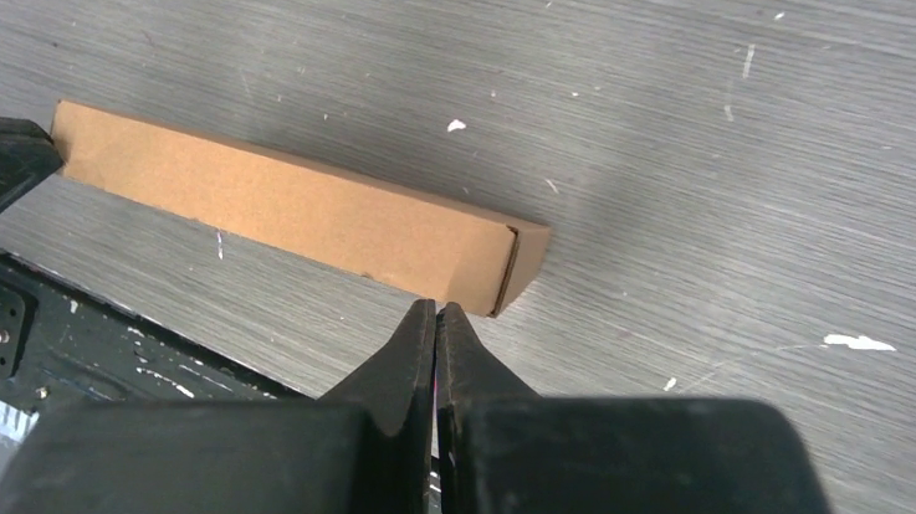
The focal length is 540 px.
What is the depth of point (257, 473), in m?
0.03
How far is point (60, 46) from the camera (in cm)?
38.0
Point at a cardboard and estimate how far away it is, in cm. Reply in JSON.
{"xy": [456, 253], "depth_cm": 17.4}
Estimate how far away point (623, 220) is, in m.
0.29
